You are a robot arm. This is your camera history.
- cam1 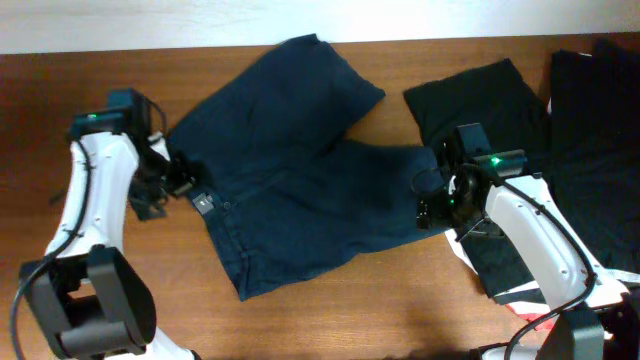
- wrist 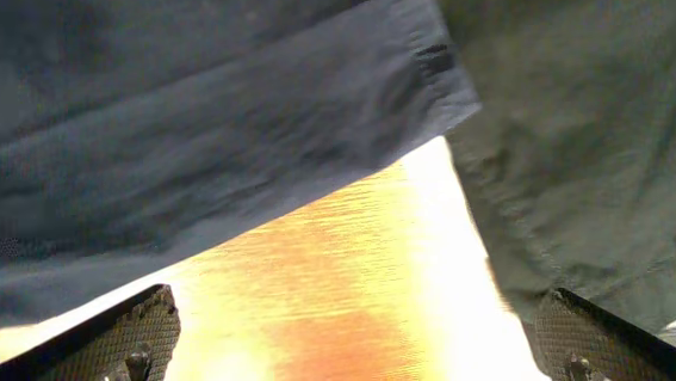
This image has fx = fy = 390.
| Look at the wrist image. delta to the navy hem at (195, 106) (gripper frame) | Left by 2.9 inches; up by 0.9 inches; forward by 3.8 inches. |
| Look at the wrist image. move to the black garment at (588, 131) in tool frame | Right by 3.7 inches; up by 0.7 inches; forward by 3.1 inches. |
